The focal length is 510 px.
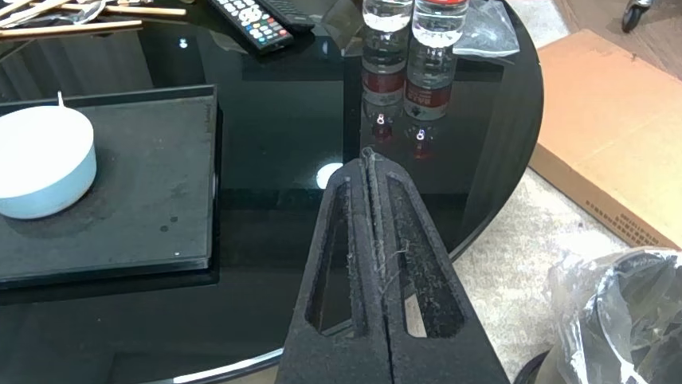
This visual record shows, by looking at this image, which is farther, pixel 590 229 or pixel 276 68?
pixel 590 229

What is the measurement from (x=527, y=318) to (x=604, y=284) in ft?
1.185

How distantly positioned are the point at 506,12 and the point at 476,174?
1.005 ft

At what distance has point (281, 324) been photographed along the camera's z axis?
1.321 ft

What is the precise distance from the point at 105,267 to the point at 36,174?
12.9 cm

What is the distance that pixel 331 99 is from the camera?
59.8cm

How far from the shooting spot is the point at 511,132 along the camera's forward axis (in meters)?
0.562

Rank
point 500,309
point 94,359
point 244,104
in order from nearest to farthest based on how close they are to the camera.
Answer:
point 94,359, point 244,104, point 500,309

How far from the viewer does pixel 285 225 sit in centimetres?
47.1

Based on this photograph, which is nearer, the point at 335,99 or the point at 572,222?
the point at 335,99

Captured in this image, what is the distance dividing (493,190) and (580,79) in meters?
0.927

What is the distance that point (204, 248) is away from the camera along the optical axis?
445mm

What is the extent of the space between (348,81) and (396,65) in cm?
7.0

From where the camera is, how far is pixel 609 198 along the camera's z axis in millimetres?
1028

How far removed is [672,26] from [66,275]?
1.808 metres

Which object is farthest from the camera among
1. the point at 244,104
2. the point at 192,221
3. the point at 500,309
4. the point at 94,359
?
the point at 500,309

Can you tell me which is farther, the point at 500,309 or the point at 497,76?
the point at 500,309

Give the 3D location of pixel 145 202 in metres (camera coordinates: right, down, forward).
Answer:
(-0.186, 0.010, 0.480)

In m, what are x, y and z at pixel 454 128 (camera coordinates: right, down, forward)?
(0.124, -0.070, 0.567)

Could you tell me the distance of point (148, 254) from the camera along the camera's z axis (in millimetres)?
440

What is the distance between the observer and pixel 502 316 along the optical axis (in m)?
0.924

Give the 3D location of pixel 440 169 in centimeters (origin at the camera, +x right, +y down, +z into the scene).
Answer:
(10.1, -2.3, 52.4)

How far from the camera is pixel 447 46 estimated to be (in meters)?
0.667
